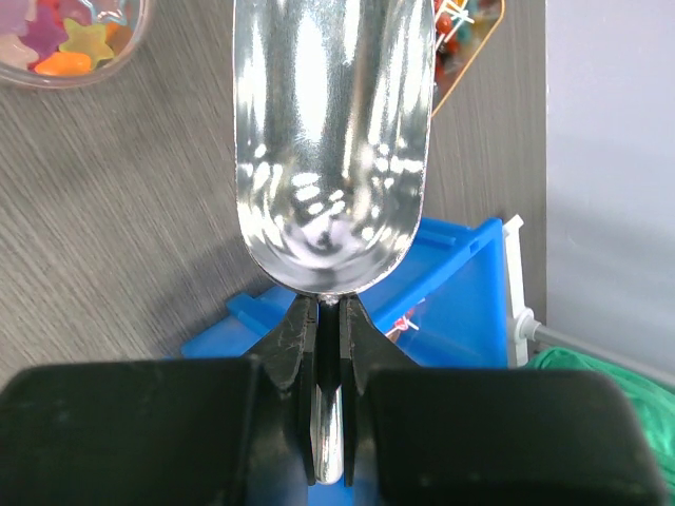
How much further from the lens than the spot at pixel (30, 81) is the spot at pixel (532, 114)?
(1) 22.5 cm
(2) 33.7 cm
(2) 33.7 cm
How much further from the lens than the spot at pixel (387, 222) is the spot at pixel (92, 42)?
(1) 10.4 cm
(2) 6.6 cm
(2) 6.6 cm
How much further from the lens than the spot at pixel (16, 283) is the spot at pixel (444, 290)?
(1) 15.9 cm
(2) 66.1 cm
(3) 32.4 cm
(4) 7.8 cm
(1) 15.9 cm
